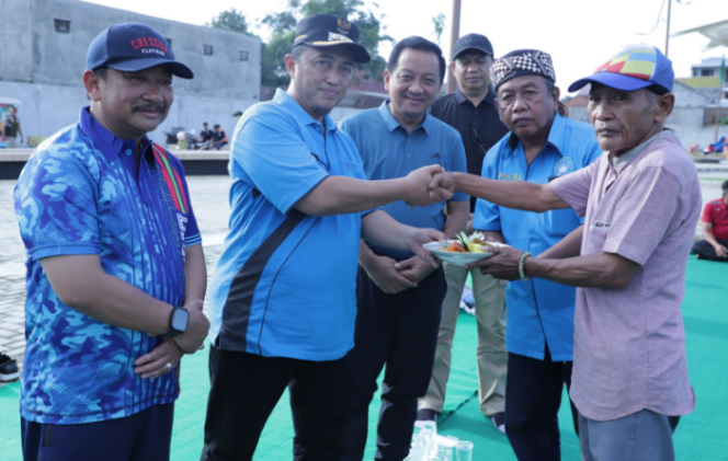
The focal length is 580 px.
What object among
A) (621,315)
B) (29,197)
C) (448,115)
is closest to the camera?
(29,197)

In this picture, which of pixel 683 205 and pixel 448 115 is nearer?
pixel 683 205

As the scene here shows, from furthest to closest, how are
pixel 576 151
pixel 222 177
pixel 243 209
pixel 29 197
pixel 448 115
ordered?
pixel 222 177 → pixel 448 115 → pixel 576 151 → pixel 243 209 → pixel 29 197

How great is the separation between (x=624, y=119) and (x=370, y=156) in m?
1.56

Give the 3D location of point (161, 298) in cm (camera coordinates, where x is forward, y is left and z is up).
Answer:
(203, 70, -24)

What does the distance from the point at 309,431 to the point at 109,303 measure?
49.3 inches

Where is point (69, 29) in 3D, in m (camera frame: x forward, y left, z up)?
(29.38, 14.80, 10.15)

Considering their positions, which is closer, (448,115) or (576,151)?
(576,151)

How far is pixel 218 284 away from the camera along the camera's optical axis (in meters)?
2.55

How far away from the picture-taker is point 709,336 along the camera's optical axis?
19.9ft

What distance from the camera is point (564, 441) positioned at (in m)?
3.91

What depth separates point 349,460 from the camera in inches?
122

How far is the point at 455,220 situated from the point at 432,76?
889 mm

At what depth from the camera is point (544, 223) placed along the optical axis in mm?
2975

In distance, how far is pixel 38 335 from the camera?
183 centimetres

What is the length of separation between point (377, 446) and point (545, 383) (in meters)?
1.06

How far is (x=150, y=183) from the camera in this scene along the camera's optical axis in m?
2.07

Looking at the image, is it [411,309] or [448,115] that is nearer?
[411,309]

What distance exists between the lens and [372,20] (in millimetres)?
53156

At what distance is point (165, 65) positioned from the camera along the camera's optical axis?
2.01 metres

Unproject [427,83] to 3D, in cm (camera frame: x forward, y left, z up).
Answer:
(336, -36, 85)

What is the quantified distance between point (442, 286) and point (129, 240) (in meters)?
1.97

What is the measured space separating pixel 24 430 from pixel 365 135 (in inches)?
88.1
